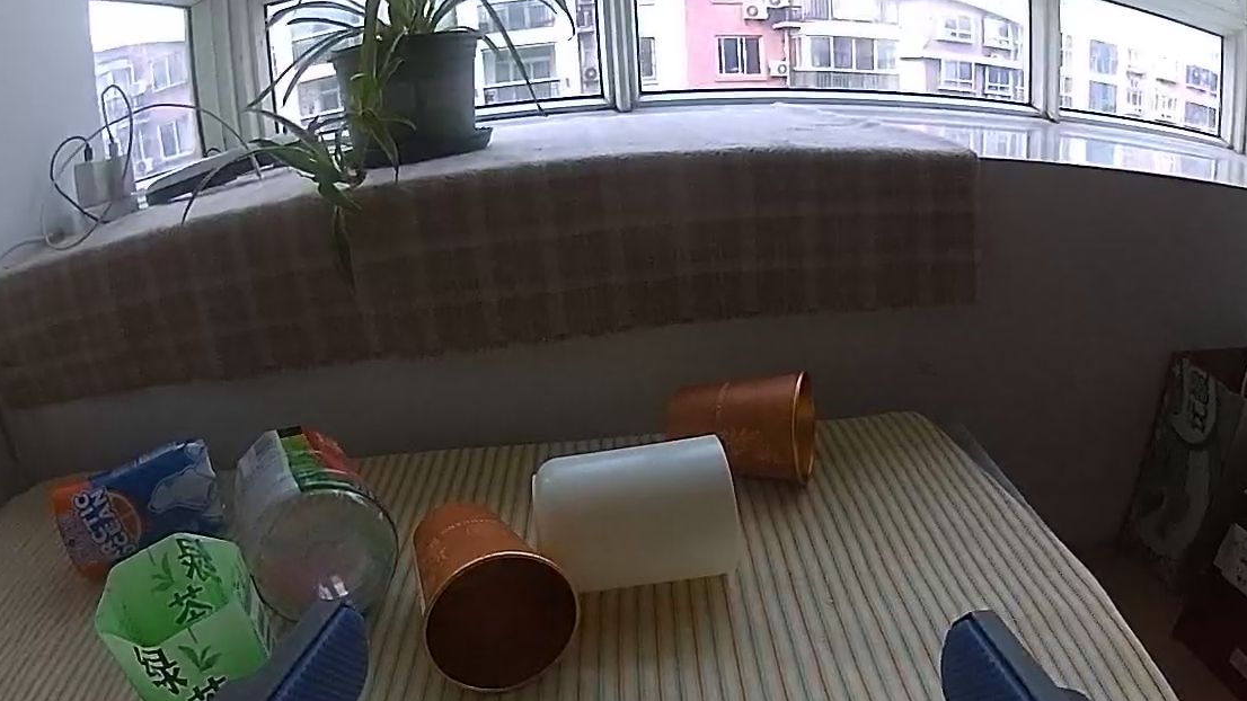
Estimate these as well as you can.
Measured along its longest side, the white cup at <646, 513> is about 0.097 meters.
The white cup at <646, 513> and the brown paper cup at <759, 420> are 0.114 meters apart.
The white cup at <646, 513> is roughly 0.069 meters across.
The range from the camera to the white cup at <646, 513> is 0.330 meters.
